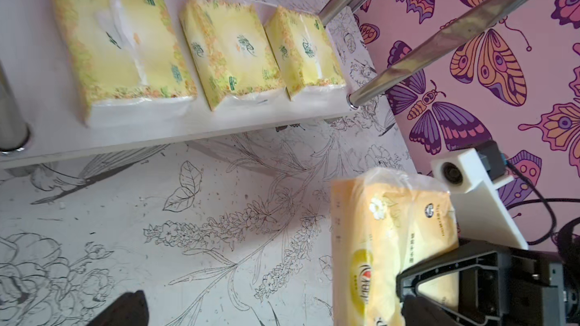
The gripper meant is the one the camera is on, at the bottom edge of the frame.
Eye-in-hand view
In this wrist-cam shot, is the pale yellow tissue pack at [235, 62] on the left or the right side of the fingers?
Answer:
left
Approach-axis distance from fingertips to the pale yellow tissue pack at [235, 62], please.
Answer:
11 inches
